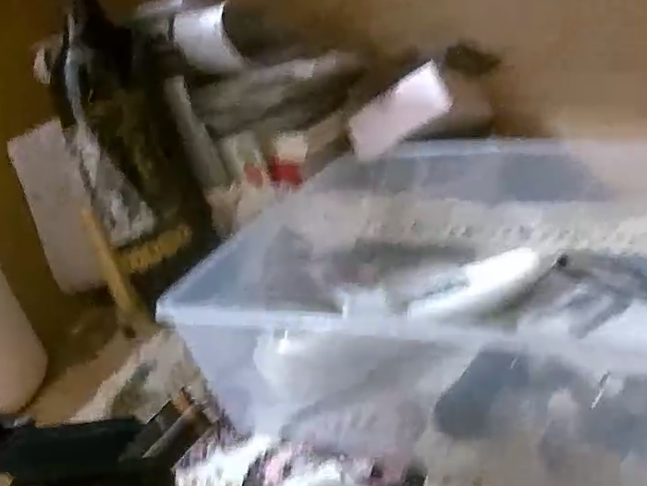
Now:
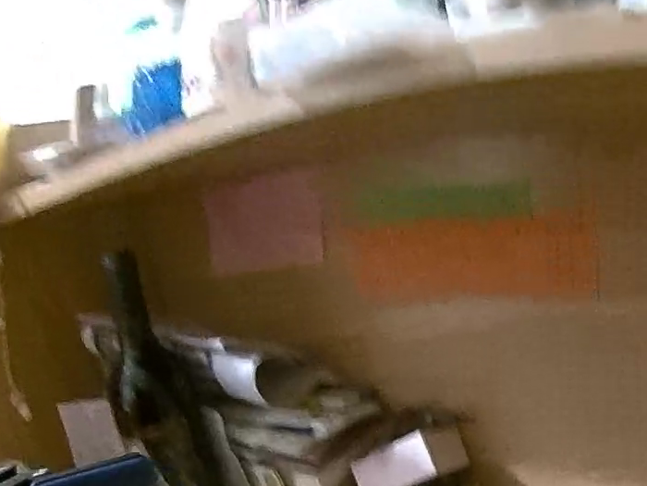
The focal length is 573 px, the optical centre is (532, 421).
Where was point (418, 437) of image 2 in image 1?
[428, 70]
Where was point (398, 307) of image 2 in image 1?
out of view
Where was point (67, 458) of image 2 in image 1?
[17, 196]
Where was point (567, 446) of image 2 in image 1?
[616, 89]
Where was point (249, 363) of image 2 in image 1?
[216, 13]
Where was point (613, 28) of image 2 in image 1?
out of view
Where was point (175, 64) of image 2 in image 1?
out of view
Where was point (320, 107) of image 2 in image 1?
out of view
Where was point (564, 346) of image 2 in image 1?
out of view
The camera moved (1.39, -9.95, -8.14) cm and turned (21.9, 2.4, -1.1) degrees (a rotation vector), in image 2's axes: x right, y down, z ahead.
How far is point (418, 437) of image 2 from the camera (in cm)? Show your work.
In image 1: (428, 70)
Lens distortion: too large to triangulate
Depth by eye ~ 42.6 cm
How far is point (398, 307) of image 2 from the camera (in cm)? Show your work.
In image 1: out of view, so can't triangulate
Depth by eye ~ 46.1 cm
